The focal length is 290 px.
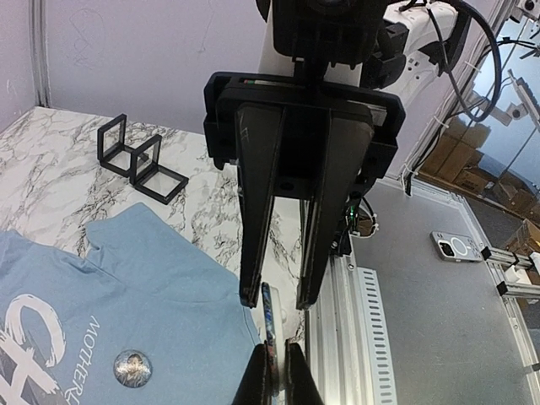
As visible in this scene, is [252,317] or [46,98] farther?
[46,98]

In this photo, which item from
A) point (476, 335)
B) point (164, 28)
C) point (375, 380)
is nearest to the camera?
point (375, 380)

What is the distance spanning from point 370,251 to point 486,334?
0.998 feet

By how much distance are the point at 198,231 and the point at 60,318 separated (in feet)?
0.77

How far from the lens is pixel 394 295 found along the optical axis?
43.3 centimetres

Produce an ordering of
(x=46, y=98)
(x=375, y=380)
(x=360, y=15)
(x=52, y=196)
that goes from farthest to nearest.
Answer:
(x=46, y=98) → (x=52, y=196) → (x=375, y=380) → (x=360, y=15)

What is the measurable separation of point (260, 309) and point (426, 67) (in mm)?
423

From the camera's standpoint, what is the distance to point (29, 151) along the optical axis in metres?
0.42

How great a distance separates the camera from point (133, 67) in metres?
0.55

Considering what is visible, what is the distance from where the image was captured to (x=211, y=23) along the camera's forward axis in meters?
0.49

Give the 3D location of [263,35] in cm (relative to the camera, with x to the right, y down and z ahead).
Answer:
(-2.4, -35.3, 51.0)

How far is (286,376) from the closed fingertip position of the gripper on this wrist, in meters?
0.02

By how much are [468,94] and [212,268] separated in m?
0.66

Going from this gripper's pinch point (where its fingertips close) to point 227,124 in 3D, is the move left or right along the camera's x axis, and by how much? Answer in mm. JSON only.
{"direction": "left", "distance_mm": 25}

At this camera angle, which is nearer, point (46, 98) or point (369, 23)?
point (369, 23)

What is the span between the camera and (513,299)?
506 mm

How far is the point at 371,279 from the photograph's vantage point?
1.463ft

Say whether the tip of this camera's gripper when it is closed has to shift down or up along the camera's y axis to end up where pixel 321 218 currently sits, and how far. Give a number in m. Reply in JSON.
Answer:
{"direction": "up", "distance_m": 0.049}

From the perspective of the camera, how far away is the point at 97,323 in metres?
0.27

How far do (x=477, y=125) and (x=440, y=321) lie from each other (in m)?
2.63

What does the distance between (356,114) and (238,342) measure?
289 mm

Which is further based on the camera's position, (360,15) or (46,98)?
(46,98)

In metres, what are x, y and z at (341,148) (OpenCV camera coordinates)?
(0.027, -0.024, 0.112)

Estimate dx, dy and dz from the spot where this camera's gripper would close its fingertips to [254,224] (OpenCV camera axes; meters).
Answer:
(-0.009, -0.047, 0.011)

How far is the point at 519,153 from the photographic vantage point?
7.720ft

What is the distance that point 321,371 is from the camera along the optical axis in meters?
0.32

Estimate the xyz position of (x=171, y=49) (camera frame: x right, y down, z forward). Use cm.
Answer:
(-22.5, -34.5, 52.5)
